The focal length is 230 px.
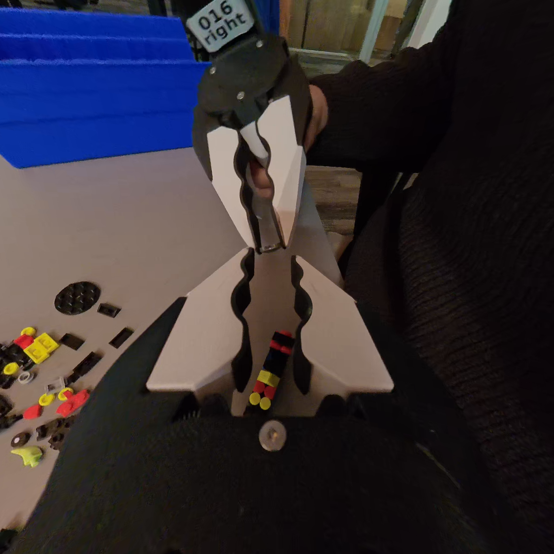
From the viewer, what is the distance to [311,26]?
3096 mm

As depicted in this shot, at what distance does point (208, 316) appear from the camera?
0.284ft

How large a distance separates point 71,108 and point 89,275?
200mm

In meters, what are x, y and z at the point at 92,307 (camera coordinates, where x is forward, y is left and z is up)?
(0.200, 0.159, -0.026)

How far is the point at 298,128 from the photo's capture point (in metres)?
0.150

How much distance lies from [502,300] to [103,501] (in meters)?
0.187

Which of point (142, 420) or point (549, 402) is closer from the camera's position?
point (142, 420)

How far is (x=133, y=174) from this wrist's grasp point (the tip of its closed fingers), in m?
0.271

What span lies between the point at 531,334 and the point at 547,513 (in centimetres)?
8.3

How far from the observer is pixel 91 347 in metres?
0.183

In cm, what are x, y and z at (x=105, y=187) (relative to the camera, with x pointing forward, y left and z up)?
(28.6, 21.1, 11.0)

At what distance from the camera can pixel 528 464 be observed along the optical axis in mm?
116

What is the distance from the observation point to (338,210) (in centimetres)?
144.7

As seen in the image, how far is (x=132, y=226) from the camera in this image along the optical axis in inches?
10.07

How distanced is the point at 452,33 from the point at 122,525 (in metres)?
0.376

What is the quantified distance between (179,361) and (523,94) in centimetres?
21.9

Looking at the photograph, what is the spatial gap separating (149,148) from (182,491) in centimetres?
40.0

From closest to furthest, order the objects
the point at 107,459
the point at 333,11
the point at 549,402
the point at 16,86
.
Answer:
the point at 107,459, the point at 549,402, the point at 16,86, the point at 333,11

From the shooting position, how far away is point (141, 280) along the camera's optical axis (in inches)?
8.69

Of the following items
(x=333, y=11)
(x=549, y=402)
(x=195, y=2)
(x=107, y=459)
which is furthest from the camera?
(x=333, y=11)

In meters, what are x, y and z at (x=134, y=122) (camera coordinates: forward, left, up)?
(0.297, 0.182, 0.198)

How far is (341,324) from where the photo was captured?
8.4 cm

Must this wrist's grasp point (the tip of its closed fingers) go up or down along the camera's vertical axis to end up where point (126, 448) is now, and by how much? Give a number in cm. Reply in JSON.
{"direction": "down", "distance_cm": 5.2}

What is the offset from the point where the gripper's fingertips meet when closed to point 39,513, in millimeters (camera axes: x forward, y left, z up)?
(-106, 48, -62)

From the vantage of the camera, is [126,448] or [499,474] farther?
[499,474]

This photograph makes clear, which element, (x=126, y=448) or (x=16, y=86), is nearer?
(x=126, y=448)

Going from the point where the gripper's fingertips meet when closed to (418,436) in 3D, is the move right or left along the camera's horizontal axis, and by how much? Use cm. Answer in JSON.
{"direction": "right", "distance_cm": 3.3}
